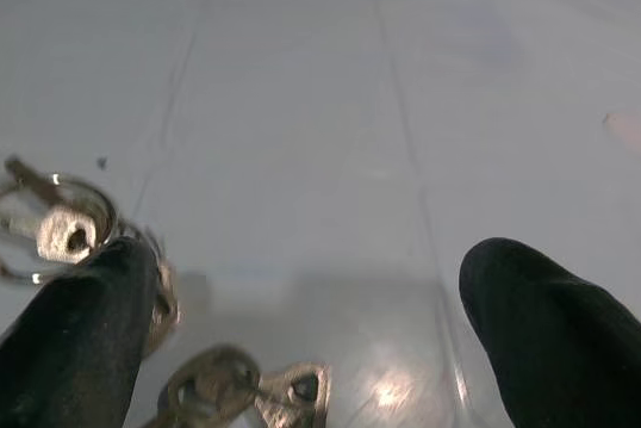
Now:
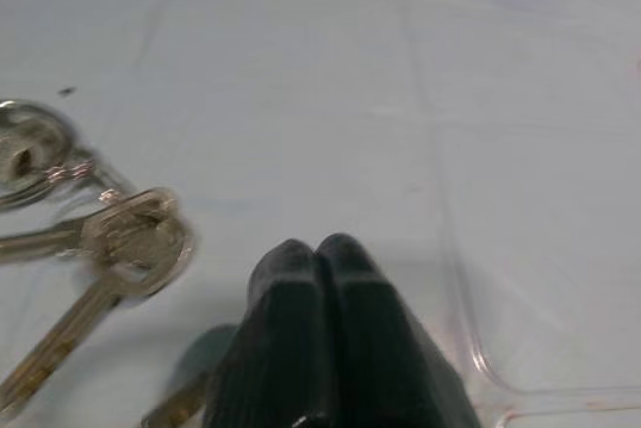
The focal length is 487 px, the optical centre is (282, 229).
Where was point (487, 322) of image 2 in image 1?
[474, 372]
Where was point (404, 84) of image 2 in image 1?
[397, 146]
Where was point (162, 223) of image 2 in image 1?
moved
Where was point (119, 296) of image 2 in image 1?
moved
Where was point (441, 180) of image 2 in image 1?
[432, 240]
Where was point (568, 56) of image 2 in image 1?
[539, 113]
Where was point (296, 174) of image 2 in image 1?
[308, 239]
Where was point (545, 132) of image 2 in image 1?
[519, 190]
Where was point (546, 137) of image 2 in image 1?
[520, 195]
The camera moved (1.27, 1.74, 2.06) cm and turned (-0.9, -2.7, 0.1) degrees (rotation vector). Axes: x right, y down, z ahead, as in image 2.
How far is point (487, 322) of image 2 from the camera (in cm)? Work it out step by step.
Same point in image 1: (474, 372)
Lens distortion: small
Without the rotation = (474, 372) rotated by (0.9, 2.7, -0.1) degrees = (500, 366)
Disparity in y = 366 - 322 = 44 px
Pixels from centre = 366 - 229 = 137 px
Depth = (focal length × move down - pixels from centre × move ahead) / disparity = (487 × 1.74 - 137 × 2.06) / 44 = (847.38 - 282.22) / 44 = 565.16 / 44 = 12.8 cm
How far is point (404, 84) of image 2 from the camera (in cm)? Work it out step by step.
Same point in image 1: (397, 146)
Lens distortion: small
Without the rotation = (397, 146) rotated by (0.9, 2.7, -0.1) degrees = (422, 137)
Disparity in y = 137 - 84 = 53 px
Pixels from centre = 137 - 229 = -92 px
Depth = (focal length × move down - pixels from centre × move ahead) / disparity = (487 × 1.74 - (-92) × 2.06) / 53 = (847.38 - (-189.52)) / 53 = 1036.9 / 53 = 19.6 cm
